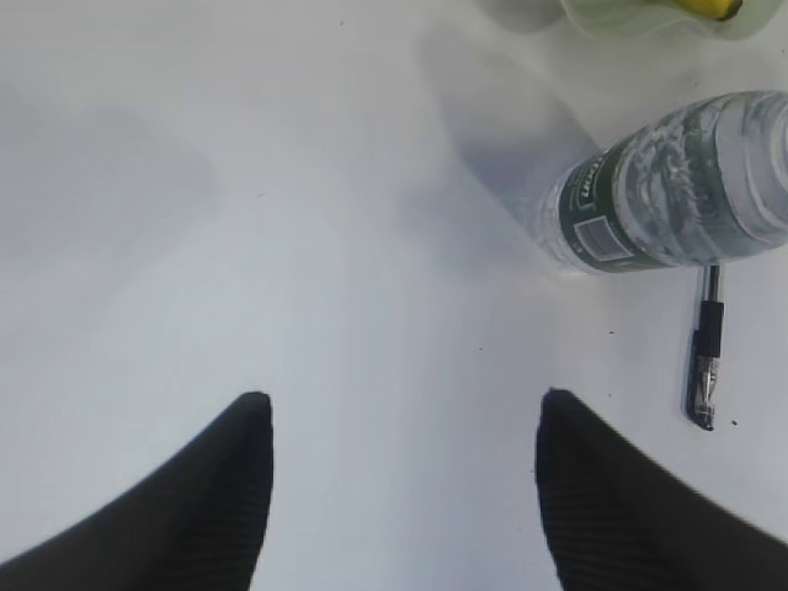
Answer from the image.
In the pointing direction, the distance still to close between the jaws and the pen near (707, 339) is 193 millimeters.
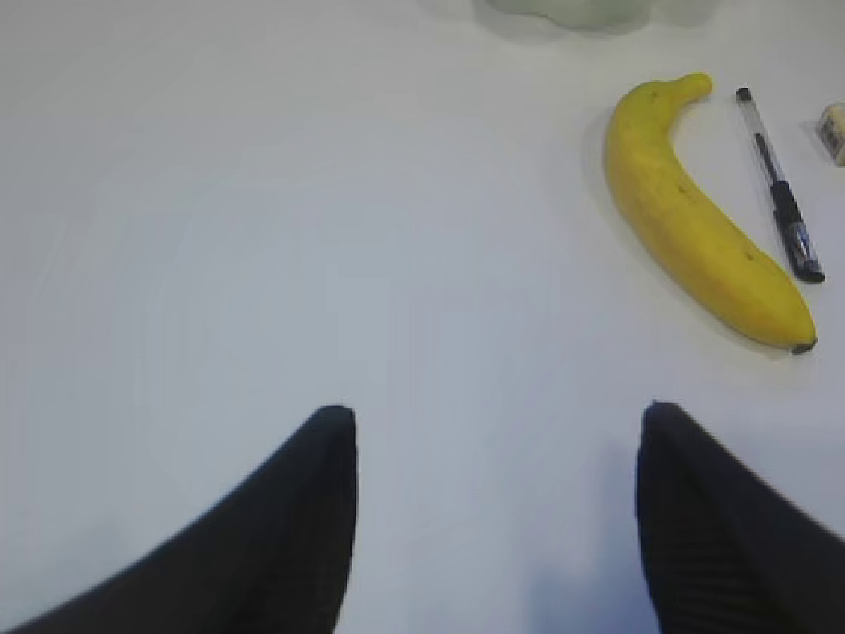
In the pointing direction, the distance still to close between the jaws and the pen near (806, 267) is 272 millimeters.
